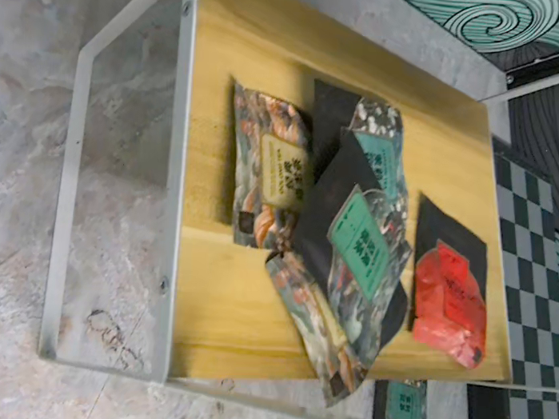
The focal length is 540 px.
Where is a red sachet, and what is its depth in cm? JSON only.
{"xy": [450, 302], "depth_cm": 33.6}
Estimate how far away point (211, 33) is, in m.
0.269
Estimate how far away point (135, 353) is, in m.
0.386
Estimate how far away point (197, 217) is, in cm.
24.3
